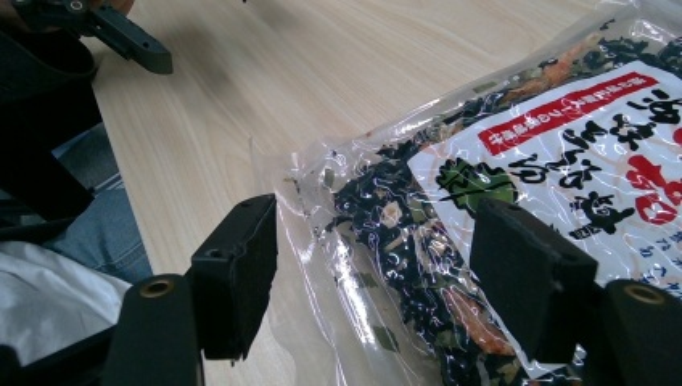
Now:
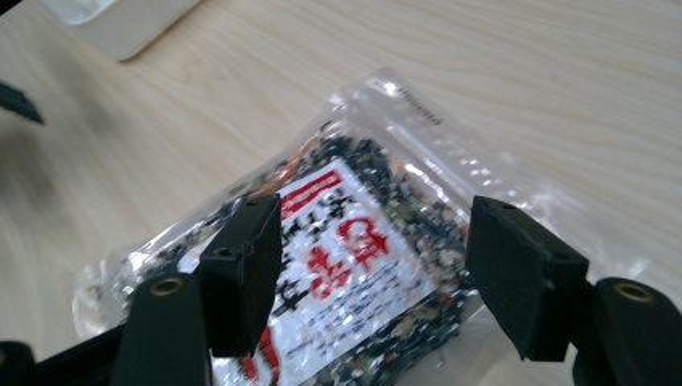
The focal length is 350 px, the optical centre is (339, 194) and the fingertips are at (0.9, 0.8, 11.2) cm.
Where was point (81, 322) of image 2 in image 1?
[282, 205]
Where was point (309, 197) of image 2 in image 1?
[608, 98]
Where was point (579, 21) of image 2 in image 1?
out of view
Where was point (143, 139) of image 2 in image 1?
[332, 40]
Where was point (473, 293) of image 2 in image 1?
out of view
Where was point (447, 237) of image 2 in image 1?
out of view
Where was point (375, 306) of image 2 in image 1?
out of view
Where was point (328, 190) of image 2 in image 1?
[638, 92]
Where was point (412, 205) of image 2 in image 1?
out of view
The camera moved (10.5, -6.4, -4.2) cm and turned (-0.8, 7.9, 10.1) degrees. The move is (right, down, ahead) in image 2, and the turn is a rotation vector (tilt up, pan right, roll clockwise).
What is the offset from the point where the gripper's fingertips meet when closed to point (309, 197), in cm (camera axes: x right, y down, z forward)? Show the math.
Match in image 1: (608, 98)
Lens distortion: small
With the camera's turn undone = (608, 98) rotated by (0.8, -7.9, -10.1) degrees = (520, 63)
Shift in x = 520 - 309 = 211 px
Pixels from centre = 520 - 339 = 181 px
Depth = (focal length × move right - pixels from centre × move ahead) / shift = (350 × 10.5 - 181 × (-4.2)) / 211 = (3675 - (-760.2)) / 211 = 4435.2 / 211 = 21.0 cm
Right of the camera = (x - centre x) × depth / focal length = (309 - 339) × 21.0 / 350 = -1.8 cm
Down from the camera = (y - centre y) × depth / focal length = (197 - 194) × 21.0 / 350 = 0.2 cm
From the fingertips = (right, down, depth) - fingertips = (-1.8, 0.2, 21.0) - (0.9, 0.8, 11.2) = (-2.7, -0.6, 9.8) cm
Between the fingers? no
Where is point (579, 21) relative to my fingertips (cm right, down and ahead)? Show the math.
Match in image 1: out of view, so can't triangulate
Estimated depth ≈ 24.1 cm
Right of the camera ≈ 16.7 cm
Down from the camera ≈ -12.0 cm
From the fingertips = (right, down, depth) - fingertips = (16.7, -12.0, 24.1) - (0.9, 0.8, 11.2) = (15.8, -12.8, 12.9) cm
Between the fingers? no
